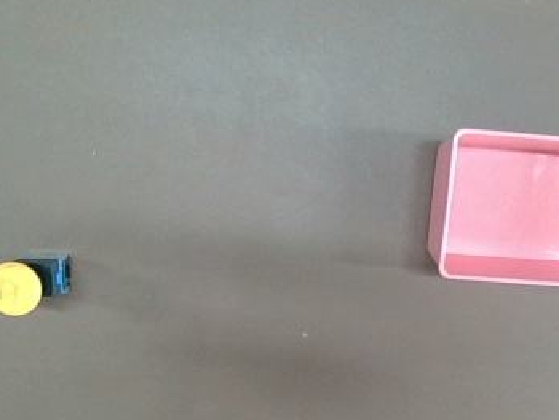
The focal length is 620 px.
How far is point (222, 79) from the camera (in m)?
0.491
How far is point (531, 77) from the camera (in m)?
0.500
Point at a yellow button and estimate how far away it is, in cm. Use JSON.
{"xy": [13, 285], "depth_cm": 43.6}
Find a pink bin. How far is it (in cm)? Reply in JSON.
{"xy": [535, 210], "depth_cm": 51.9}
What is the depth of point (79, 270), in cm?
51.3
